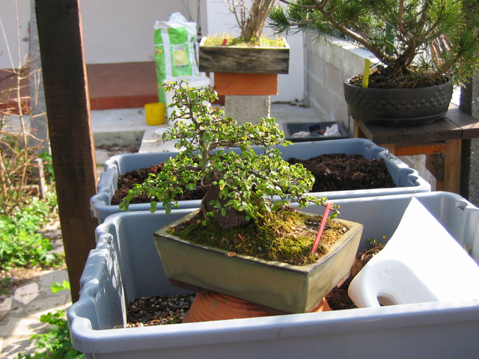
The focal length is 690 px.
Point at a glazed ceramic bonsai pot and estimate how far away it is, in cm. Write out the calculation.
Pixel: (257, 271)
Edges: (162, 262), (348, 274)
Size in pixels = √((348 − 162)² + (274 − 262)²) = 186 px
True size ≈ 27.4 cm
Distance = focal length × true size ÷ size in pixels = 690 × 27.4 ÷ 186 = 101.6 cm
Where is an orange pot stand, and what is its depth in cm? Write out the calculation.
Pixel: (231, 308)
Edges: (185, 314), (330, 308)
Size in pixels = √((330 − 185)² + (314 − 308)²) = 145 px
True size ≈ 22.2 cm
Distance = focal length × true size ÷ size in pixels = 690 × 22.2 ÷ 145 = 105.6 cm
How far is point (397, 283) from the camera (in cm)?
104.1
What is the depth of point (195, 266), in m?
1.056
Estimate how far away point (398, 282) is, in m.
1.040
